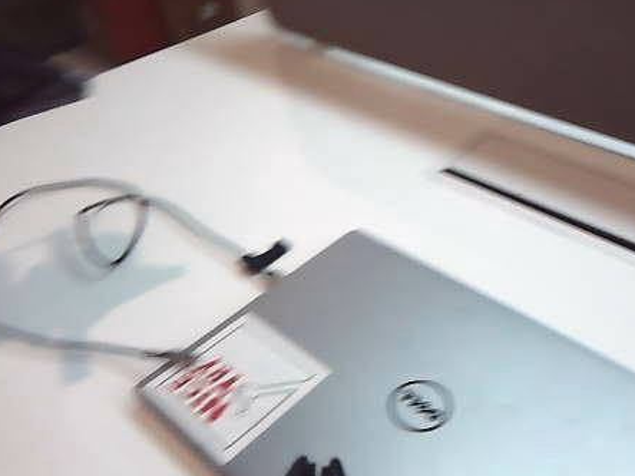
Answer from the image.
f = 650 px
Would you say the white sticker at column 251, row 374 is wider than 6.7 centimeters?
yes

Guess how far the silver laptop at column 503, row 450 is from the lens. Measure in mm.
399 millimeters

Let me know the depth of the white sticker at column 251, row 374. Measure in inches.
17.7 inches

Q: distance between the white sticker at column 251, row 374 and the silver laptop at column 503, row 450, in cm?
17.6 centimeters

